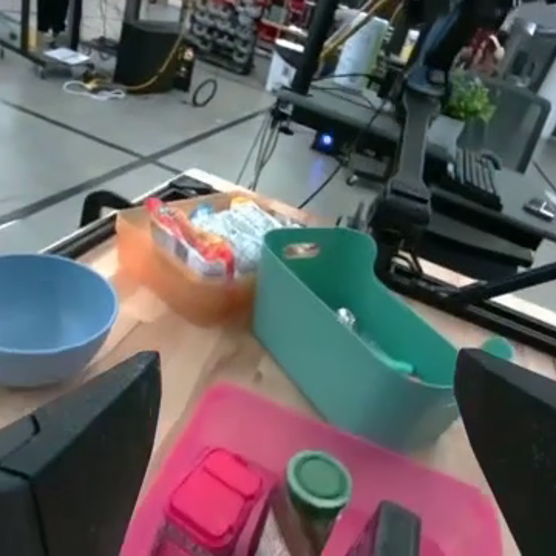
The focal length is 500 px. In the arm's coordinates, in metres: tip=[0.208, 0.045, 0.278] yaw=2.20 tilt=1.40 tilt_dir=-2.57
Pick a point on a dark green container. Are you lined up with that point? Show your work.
Dark green container: at (391, 408)
Going straight down, the gripper lands: below the image
Gap right in the image ≈ 0.169 m
Gap up in the image ≈ 0.244 m
Image right, in the arm's axes = (cos(yaw), sin(yaw)) = (cos(2.20), sin(2.20)) = (-0.589, 0.808)
Image up, in the arm's axes = (-sin(yaw), cos(yaw)) = (-0.808, -0.589)
Move = gap right × image right + gap up × image up = 0.169 × (-0.589, 0.808) + 0.244 × (-0.808, -0.589) = (-0.297, -0.007) m
New position = tip + move = (0.208, 0.045) + (-0.297, -0.007) = (-0.089, 0.038) m
Distance to move = √((-0.297)² + (-0.007)²) = 0.297 m
Lined up (within 0.02 m)? 0.297 ≥ 0.02, so no
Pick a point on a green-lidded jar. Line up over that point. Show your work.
Green-lidded jar: at (318, 479)
Going straight down, the gripper lands: below the image
Gap right in the image ≈ 0.078 m
Gap up in the image ≈ 0.125 m
Image right, in the arm's axes = (cos(yaw), sin(yaw)) = (cos(2.20), sin(2.20)) = (-0.589, 0.808)
Image up, in the arm's axes = (-sin(yaw), cos(yaw)) = (-0.808, -0.589)
Move = gap right × image right + gap up × image up = 0.078 × (-0.589, 0.808) + 0.125 × (-0.808, -0.589) = (-0.147, -0.011) m
New position = tip + move = (0.208, 0.045) + (-0.147, -0.011) = (0.061, 0.034) m
Distance to move = √((-0.147)² + (-0.011)²) = 0.147 m
Lined up before the move (within 0.02 m)? 0.147 ≥ 0.02, so no
